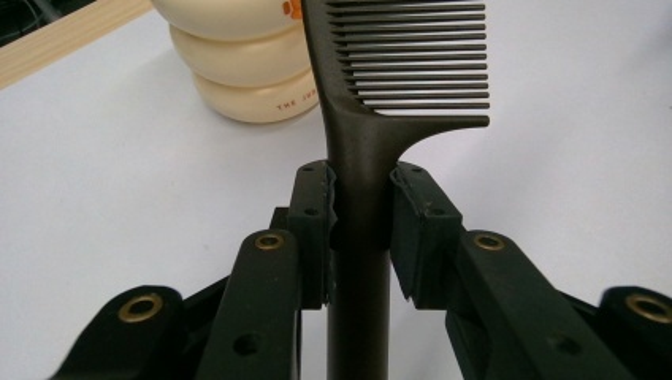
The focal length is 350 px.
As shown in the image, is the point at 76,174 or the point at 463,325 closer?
the point at 463,325

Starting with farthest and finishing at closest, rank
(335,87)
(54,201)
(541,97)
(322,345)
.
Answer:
(541,97), (54,201), (322,345), (335,87)

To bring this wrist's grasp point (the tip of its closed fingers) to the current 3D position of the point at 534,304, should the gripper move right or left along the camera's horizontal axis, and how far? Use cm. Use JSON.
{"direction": "right", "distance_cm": 2.3}

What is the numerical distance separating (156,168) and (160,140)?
0.93 inches

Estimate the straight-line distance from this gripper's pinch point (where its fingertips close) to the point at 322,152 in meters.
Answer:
0.112

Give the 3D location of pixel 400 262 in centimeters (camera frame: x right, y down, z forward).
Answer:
(1.7, 1.9, 9.0)

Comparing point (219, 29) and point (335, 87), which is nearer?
point (335, 87)

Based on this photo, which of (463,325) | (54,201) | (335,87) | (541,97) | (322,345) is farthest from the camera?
(541,97)

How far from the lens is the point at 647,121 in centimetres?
22.2

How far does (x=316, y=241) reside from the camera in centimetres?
7.7

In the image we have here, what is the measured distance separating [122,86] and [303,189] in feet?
0.808

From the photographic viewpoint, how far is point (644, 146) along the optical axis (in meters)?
0.212

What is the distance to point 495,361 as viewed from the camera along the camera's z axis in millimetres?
55

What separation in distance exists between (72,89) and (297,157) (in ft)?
0.641

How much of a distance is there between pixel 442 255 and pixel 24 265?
0.230 meters

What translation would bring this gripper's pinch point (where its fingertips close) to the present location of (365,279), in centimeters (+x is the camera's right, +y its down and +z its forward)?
(-0.1, 1.8, -1.6)

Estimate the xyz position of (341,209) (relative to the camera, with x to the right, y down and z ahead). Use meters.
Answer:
(0.002, 0.006, 0.098)

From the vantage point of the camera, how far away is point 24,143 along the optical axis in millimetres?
239

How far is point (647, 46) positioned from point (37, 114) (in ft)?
1.499

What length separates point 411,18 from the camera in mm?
96

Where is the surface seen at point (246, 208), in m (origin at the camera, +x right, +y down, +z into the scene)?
(-0.053, 0.011, 0.203)

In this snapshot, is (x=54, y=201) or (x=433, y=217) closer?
(x=433, y=217)

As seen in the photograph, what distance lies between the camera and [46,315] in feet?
0.578

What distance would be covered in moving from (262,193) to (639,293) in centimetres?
17.7

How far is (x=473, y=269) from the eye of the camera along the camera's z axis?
0.066 m

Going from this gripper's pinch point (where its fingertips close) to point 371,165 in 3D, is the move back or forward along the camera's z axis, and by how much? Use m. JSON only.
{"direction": "back", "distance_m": 0.018}

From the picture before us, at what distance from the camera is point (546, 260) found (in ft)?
0.590
